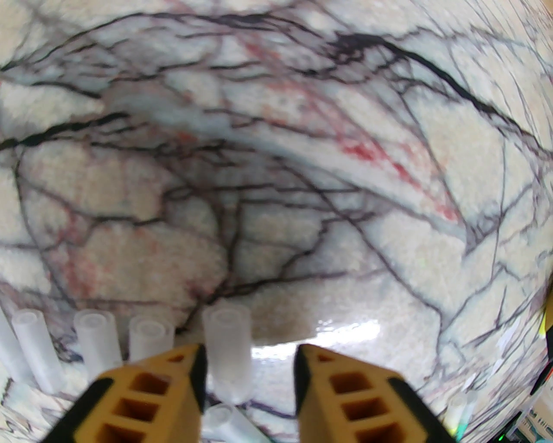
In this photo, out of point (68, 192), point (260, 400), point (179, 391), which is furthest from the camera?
point (260, 400)

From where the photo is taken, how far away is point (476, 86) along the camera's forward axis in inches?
3.66

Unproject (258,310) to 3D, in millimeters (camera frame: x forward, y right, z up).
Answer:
(95, 3, -34)

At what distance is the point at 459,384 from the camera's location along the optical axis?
0.413ft

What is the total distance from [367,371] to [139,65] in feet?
0.37

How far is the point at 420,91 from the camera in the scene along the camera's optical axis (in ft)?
0.30

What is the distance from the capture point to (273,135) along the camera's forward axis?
0.09 m

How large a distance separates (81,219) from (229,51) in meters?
0.07

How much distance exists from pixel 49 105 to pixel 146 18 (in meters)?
0.04

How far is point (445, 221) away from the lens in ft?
0.33

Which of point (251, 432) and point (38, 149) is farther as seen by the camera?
point (251, 432)

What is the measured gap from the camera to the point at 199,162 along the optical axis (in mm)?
85

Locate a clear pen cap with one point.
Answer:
(226,341)

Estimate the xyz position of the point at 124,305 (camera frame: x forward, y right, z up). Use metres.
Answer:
(0.089, -0.044, -0.032)

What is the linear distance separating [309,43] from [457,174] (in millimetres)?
81

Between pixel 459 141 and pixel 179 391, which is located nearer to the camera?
pixel 179 391

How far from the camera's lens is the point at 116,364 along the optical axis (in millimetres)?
89

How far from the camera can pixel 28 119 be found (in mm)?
75
